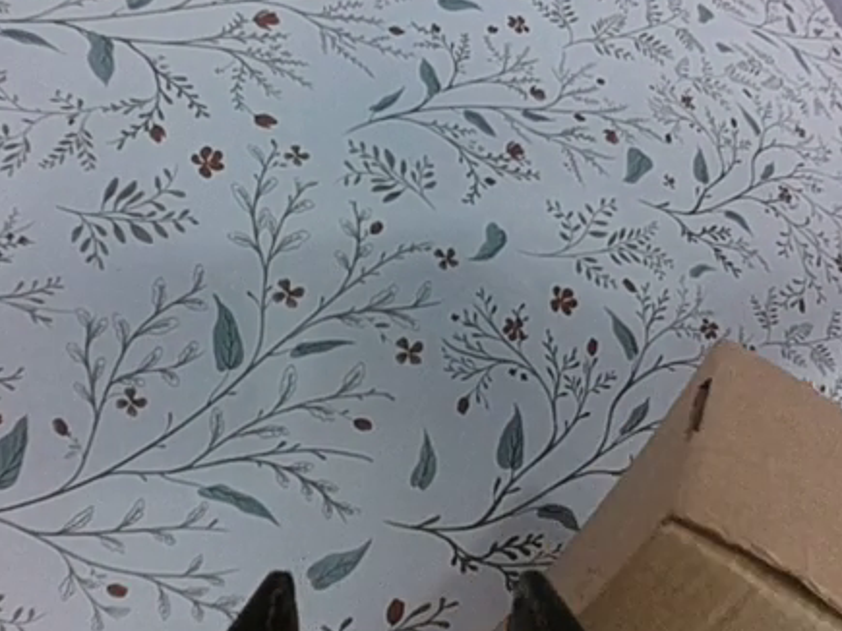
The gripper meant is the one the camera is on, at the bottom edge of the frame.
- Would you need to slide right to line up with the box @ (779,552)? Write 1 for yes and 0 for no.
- 1
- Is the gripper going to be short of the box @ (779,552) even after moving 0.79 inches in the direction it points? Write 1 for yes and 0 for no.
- 0
